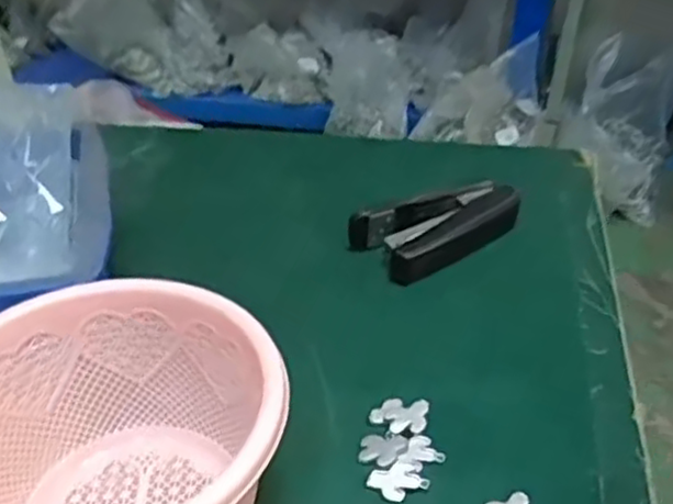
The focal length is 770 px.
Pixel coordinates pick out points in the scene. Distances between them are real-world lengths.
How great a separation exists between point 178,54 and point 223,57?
0.384 feet

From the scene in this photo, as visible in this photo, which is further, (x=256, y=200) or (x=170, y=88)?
(x=170, y=88)

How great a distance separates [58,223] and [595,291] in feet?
1.090

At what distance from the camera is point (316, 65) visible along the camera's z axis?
212.9 cm

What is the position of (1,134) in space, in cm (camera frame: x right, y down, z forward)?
(-21.1, -7.3, 50.3)

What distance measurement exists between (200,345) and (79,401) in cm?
7.1

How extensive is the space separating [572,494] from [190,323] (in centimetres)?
20.2

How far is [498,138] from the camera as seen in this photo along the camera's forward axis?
1979 mm

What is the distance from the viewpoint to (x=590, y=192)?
57.2cm

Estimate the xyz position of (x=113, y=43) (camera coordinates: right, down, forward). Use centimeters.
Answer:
(-57.2, -53.4, 206.0)

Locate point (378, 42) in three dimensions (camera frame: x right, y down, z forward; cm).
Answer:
(11.1, -54.7, 205.7)

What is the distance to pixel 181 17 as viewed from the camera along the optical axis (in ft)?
6.888

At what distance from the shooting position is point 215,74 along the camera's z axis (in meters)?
2.141

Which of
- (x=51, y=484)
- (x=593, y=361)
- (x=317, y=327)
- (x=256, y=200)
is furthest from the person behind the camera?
(x=256, y=200)

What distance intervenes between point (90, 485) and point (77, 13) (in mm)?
1834

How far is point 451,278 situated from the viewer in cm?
50.3

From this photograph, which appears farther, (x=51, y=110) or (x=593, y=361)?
(x=51, y=110)

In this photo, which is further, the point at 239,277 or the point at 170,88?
the point at 170,88

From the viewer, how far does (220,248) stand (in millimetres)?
548

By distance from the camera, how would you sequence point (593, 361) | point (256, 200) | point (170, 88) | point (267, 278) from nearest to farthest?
point (593, 361) < point (267, 278) < point (256, 200) < point (170, 88)

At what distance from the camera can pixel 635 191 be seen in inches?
77.78

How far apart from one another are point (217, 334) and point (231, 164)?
0.897ft

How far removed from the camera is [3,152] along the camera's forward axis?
0.506 meters
